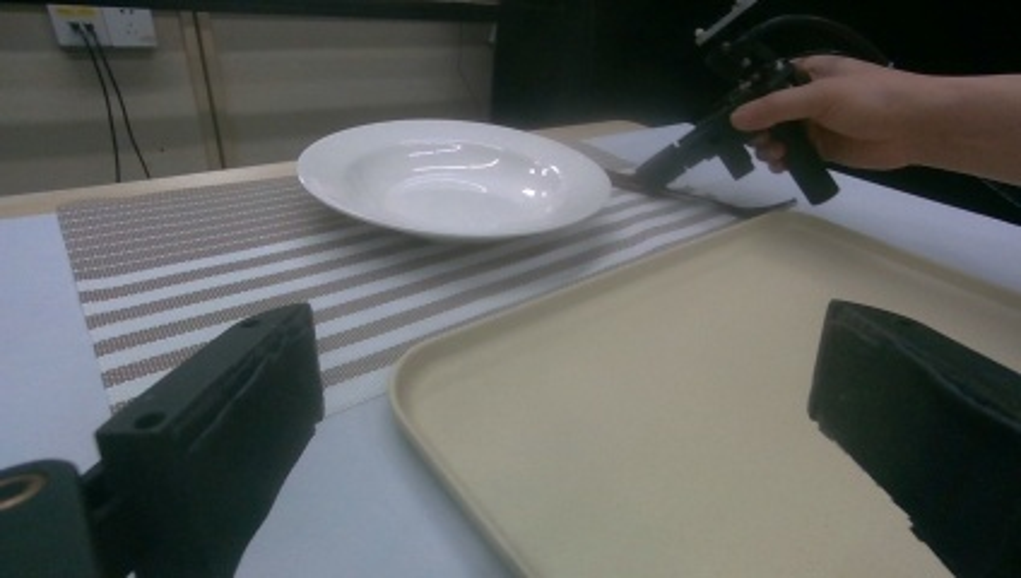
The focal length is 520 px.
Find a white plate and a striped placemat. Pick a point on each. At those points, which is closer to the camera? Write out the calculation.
White plate: at (441, 179), depth: about 41.6 cm
Striped placemat: at (193, 258), depth: about 29.5 cm
Compare the depths: 29.5 < 41.6
Closer: striped placemat
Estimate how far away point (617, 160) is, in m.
0.531
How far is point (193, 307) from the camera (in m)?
0.259
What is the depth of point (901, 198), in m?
0.523
